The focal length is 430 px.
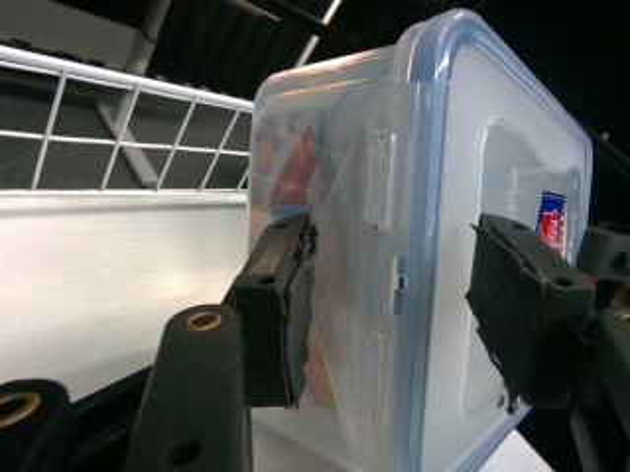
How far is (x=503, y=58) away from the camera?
120 mm

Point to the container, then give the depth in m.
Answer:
(430, 177), 0.089 m

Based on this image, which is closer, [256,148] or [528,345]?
[528,345]

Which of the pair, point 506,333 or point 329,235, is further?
point 329,235

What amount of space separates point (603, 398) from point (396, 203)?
0.052 meters

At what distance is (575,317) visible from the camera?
6.8 cm

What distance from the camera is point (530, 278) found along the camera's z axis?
73 millimetres

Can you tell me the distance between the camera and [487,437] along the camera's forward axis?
17.3 cm

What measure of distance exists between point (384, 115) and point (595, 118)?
1.244 meters

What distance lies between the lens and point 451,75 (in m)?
0.090

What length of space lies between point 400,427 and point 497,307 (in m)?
0.037

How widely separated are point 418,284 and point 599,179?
4.038 ft

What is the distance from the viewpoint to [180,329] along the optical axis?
67 mm

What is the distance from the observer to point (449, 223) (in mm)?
97

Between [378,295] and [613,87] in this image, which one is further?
[613,87]

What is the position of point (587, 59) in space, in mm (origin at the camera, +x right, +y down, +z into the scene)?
(721, -467, 1062)

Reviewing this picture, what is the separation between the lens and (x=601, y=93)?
3.446ft

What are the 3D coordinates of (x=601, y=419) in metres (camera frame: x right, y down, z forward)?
(0.045, 0.029, 0.063)
